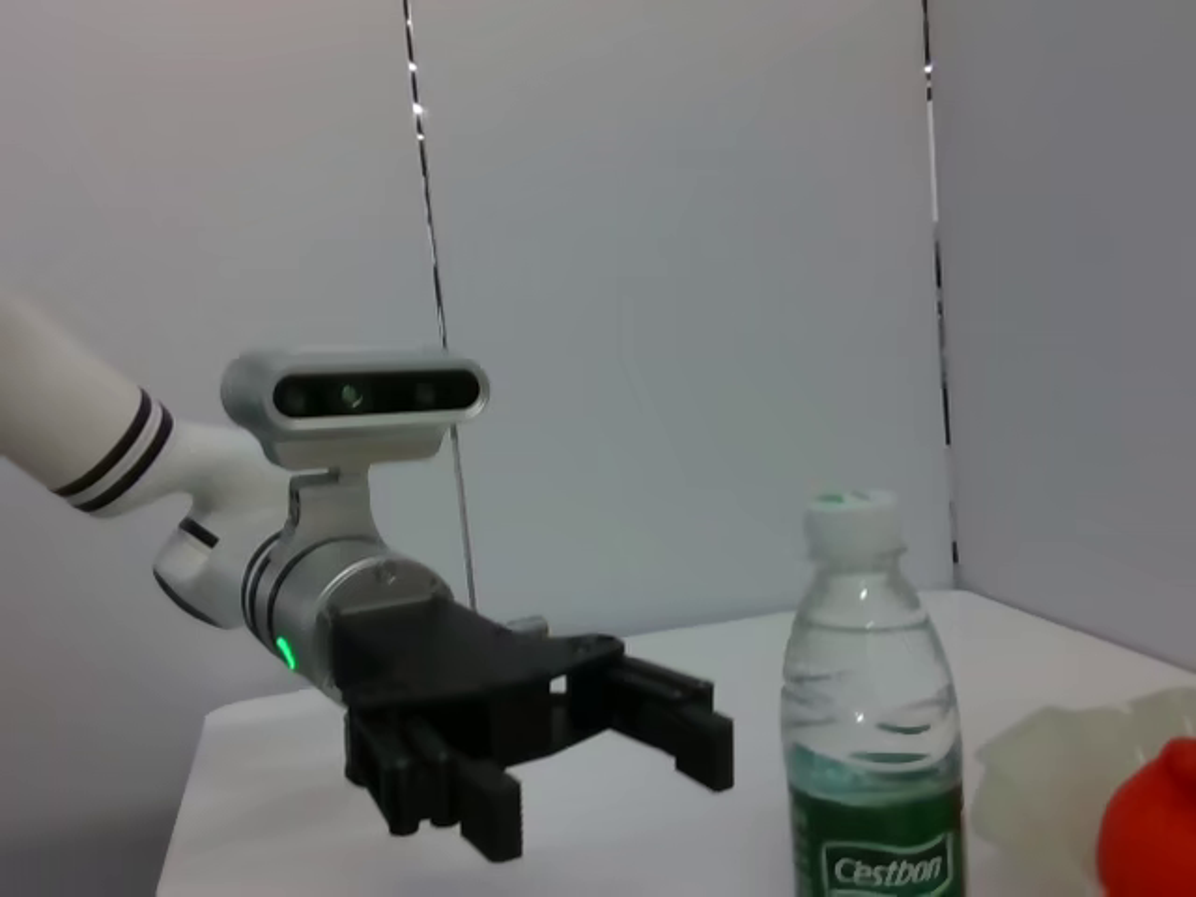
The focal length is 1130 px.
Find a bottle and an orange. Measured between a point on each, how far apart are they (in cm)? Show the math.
Bottle: pixel (869, 709), depth ≈ 37.7 cm
Orange: pixel (1152, 830), depth ≈ 41.6 cm
Offset in the image plane ≈ 12.3 cm
Depth offset = 41.6 - 37.7 = 3.9 cm
Total distance = √(offset in the image plane² + depth offset²) = √(12.3² + 3.9²) = 12.9 cm
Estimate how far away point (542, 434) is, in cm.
88.2
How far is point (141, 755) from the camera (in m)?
0.826
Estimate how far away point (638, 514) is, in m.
0.907
